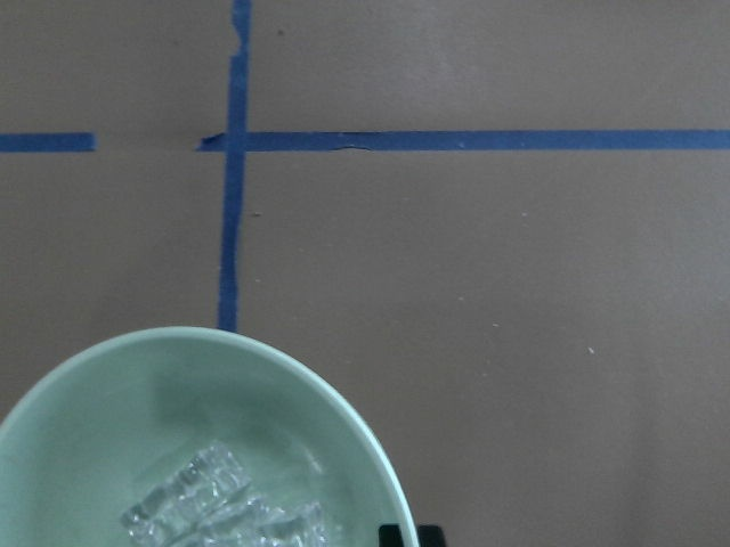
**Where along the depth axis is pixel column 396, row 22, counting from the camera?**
Approx. 0.270m.

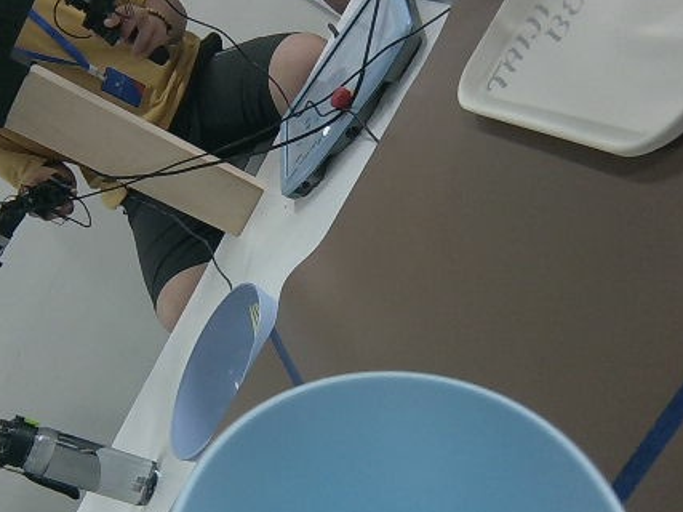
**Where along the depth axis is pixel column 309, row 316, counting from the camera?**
Approx. 0.602m.

